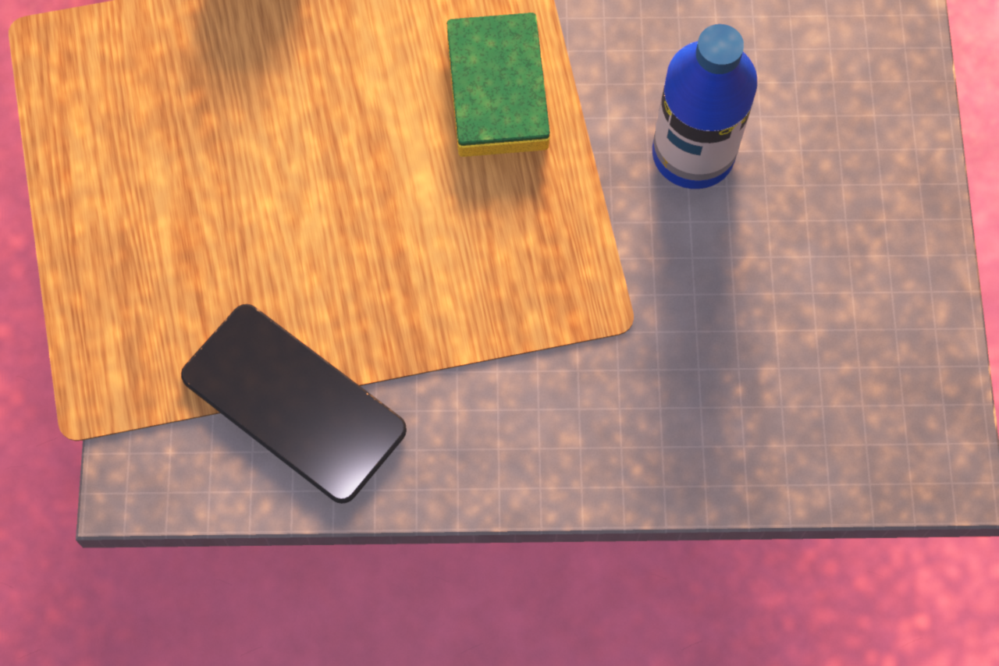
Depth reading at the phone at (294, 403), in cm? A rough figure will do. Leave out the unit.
119

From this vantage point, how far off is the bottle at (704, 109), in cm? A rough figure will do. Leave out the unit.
115

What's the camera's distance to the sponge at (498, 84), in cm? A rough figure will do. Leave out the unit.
125

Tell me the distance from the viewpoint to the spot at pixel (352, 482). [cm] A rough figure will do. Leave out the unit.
117

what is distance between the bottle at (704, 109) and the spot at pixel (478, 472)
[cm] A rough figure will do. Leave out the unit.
29

